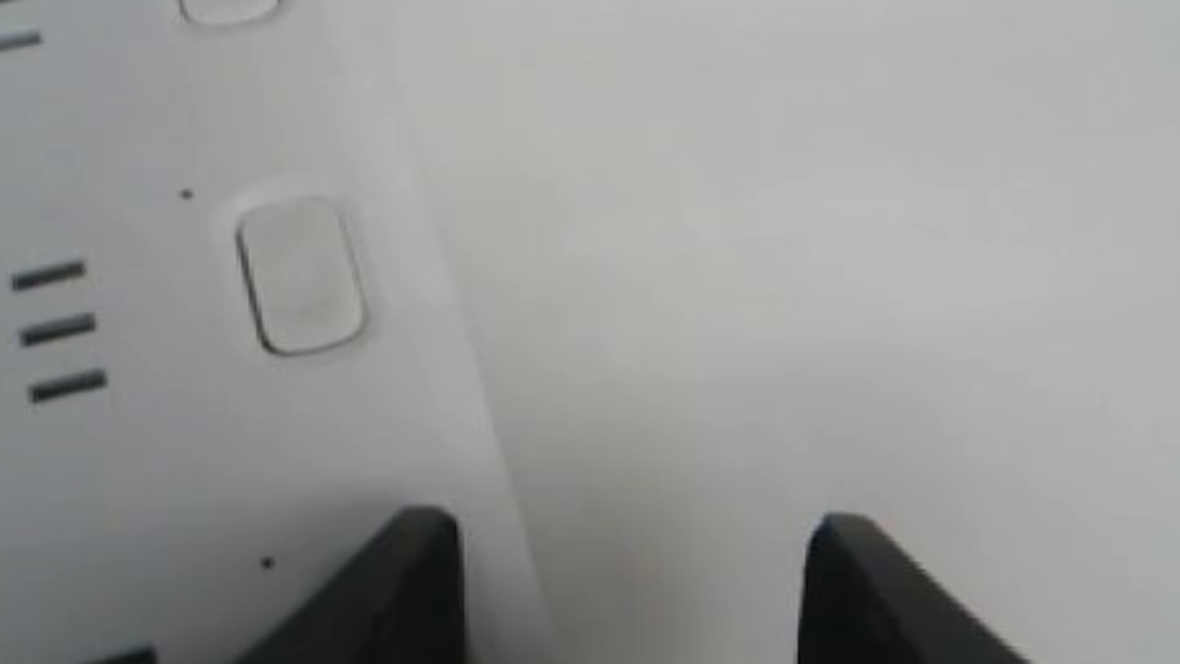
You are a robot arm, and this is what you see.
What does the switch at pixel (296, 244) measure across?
Approximately 0.4 inches
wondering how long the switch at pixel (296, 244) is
Approximately 0.7 inches
